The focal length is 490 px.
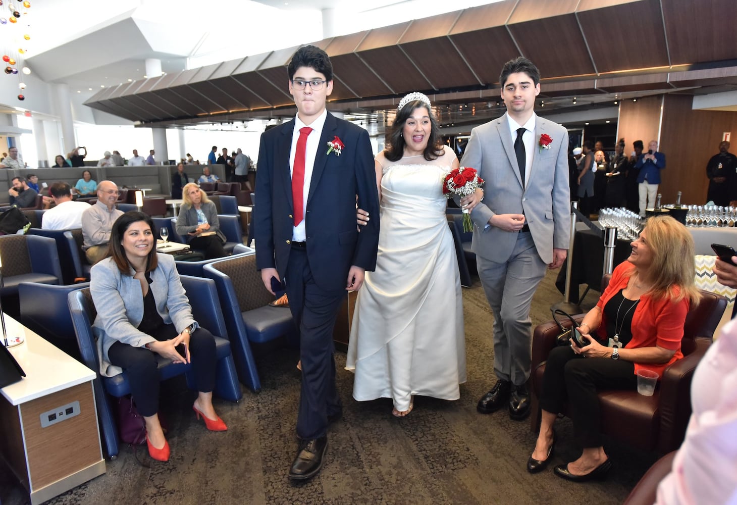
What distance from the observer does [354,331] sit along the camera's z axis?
3.06 m

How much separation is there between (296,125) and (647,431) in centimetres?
208

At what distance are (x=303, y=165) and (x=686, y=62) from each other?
915cm

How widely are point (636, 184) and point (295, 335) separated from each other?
10040 millimetres

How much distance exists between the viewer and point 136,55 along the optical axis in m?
19.9

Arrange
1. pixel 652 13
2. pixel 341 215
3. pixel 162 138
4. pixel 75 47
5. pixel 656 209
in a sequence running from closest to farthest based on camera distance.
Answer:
pixel 341 215 < pixel 656 209 < pixel 652 13 < pixel 75 47 < pixel 162 138

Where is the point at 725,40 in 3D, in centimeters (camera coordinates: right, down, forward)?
(578, -344, 794)

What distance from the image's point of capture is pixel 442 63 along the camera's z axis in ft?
37.0

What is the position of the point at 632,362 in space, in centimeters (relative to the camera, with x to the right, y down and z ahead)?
(125, 52, 232)

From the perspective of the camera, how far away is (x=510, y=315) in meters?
2.85

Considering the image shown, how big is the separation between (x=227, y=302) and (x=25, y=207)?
814 cm

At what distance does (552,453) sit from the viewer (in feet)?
8.18

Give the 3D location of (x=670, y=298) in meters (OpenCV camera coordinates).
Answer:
(1.37, 0.21, 2.22)

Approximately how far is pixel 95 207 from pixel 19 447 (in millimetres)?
3536

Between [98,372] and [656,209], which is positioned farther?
[656,209]

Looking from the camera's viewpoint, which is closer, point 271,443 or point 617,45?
point 271,443

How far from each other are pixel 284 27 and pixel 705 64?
1503 centimetres

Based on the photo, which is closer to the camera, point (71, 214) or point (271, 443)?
point (271, 443)

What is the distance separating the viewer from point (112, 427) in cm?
259

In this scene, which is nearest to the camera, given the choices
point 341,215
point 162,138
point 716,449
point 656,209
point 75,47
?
point 716,449

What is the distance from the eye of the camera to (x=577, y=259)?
5074mm

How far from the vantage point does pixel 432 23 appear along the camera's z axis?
1102cm

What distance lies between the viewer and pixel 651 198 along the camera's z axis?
1055cm
